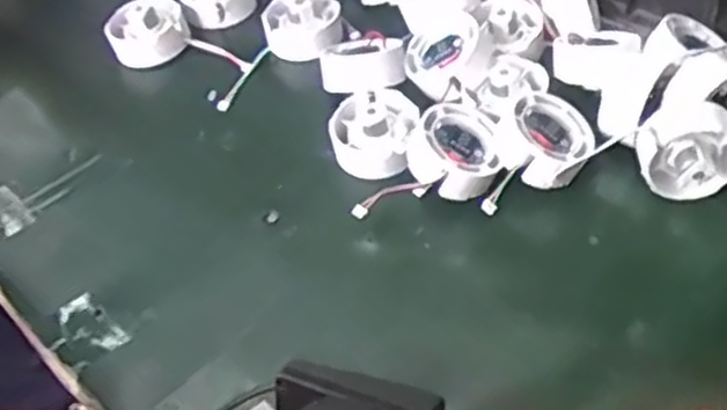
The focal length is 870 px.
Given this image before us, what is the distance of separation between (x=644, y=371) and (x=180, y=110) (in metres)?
0.349

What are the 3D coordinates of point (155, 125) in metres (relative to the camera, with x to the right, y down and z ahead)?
(-0.138, -0.053, 0.590)

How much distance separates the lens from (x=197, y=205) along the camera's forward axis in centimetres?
53.7

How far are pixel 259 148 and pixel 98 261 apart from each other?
0.388 feet

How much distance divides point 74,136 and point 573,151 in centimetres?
33.0

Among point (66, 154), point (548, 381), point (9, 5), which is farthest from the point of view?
point (9, 5)

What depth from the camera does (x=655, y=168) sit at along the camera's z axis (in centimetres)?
47.1

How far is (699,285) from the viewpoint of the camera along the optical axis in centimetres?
42.7

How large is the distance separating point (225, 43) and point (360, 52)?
166 mm

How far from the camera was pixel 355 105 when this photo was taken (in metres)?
0.538

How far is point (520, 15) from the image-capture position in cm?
57.9

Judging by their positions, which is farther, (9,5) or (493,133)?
(9,5)

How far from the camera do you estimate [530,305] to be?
45.2 centimetres

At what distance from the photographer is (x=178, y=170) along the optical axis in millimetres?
556

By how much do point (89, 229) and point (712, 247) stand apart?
367 mm

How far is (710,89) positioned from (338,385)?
26.2 centimetres

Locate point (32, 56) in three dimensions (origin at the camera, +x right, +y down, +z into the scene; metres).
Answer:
(-0.253, -0.115, 0.682)

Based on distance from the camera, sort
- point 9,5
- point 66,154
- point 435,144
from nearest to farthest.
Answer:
point 435,144 < point 66,154 < point 9,5

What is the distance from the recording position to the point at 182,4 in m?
0.657

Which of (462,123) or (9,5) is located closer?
(462,123)

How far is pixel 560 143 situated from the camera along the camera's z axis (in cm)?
49.0

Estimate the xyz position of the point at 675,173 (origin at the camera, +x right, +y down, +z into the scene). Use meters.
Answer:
(0.174, -0.017, 0.470)

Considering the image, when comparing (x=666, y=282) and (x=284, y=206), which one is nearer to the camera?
(x=666, y=282)
